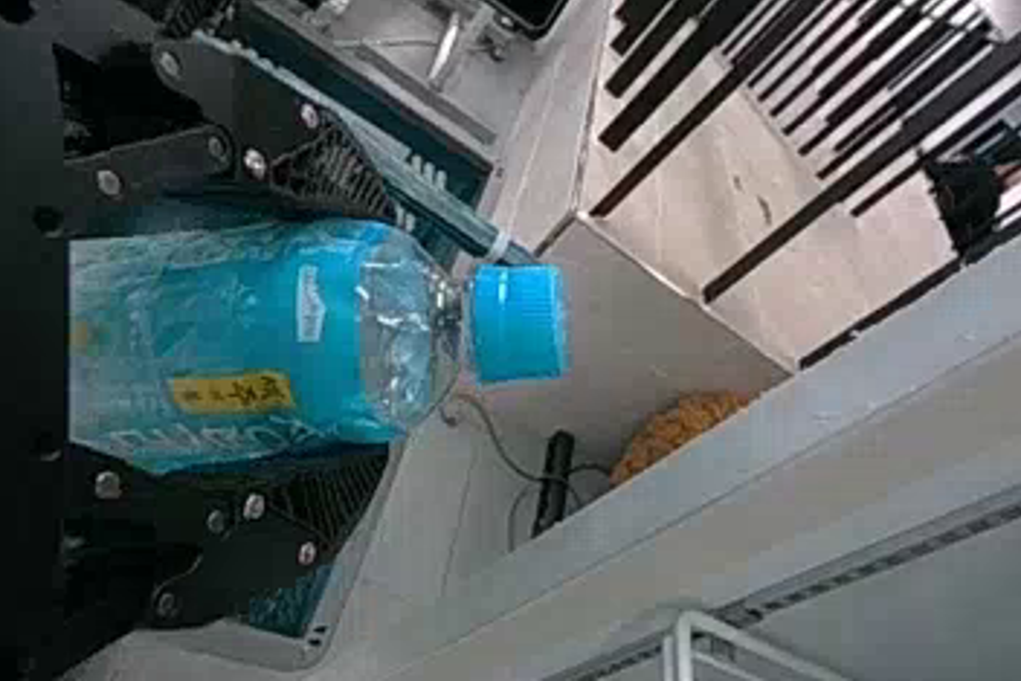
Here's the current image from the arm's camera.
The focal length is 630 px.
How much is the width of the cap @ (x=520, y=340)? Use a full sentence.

For the cap @ (x=520, y=340), the width is 0.025 metres.

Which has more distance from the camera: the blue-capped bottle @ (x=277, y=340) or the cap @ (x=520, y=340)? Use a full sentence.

Comparing the blue-capped bottle @ (x=277, y=340) and the cap @ (x=520, y=340), the more distant object is the cap.

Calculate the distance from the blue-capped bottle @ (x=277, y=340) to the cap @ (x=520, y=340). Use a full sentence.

The blue-capped bottle @ (x=277, y=340) and the cap @ (x=520, y=340) are 0.060 metres apart.

